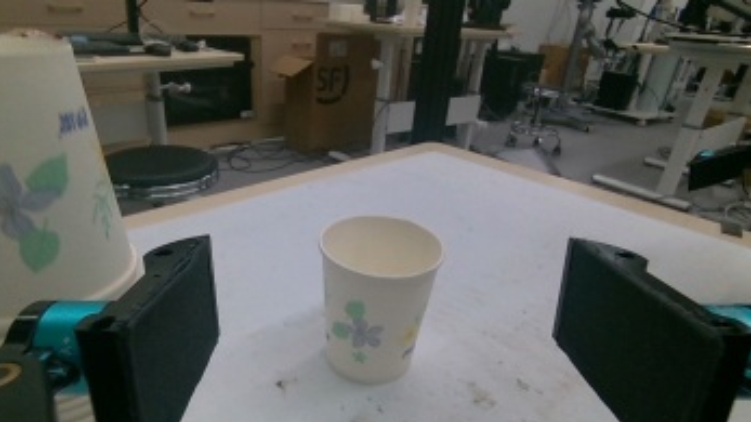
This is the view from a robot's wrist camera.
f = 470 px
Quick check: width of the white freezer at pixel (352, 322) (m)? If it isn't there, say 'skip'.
skip
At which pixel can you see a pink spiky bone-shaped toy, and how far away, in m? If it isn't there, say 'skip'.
skip
